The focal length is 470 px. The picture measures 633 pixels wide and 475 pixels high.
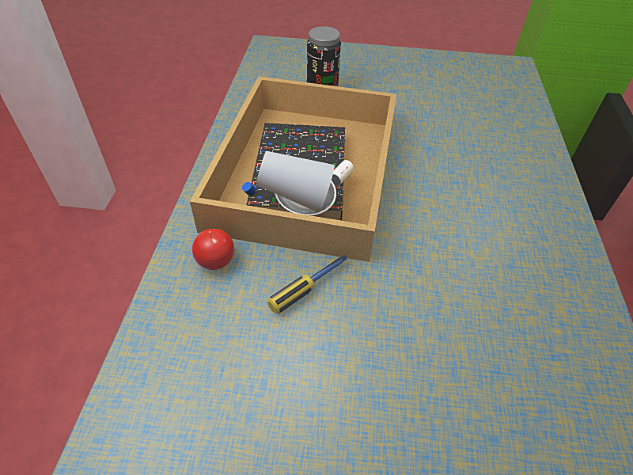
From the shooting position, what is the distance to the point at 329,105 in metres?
1.026

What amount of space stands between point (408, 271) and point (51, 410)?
1.360 metres

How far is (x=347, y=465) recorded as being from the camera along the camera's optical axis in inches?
22.41

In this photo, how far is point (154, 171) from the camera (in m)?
2.320

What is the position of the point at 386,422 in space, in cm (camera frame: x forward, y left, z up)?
(60.5, -9.0, -23.8)

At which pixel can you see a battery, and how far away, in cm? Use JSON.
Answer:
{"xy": [342, 172], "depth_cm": 84.4}

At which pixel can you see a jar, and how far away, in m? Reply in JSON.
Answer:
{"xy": [324, 55], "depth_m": 0.997}

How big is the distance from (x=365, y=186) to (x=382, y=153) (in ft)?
0.251

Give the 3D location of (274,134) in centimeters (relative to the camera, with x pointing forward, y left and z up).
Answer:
(95.5, 8.4, 21.0)

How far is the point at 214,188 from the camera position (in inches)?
32.56

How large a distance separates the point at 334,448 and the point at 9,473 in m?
1.318

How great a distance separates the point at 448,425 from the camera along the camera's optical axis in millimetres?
605

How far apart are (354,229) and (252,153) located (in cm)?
33.7

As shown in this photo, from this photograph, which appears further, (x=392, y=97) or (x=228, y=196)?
(x=392, y=97)

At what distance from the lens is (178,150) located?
95.91 inches

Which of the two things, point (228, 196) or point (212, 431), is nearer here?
point (212, 431)

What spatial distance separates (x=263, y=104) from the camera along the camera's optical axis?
1.057 meters

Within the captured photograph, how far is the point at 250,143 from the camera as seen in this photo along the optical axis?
0.980 meters

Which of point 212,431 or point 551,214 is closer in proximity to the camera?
point 212,431

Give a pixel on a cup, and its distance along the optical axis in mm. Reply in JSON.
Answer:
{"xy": [296, 179], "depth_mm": 740}

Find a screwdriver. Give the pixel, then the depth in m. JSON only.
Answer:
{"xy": [298, 288], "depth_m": 0.708}
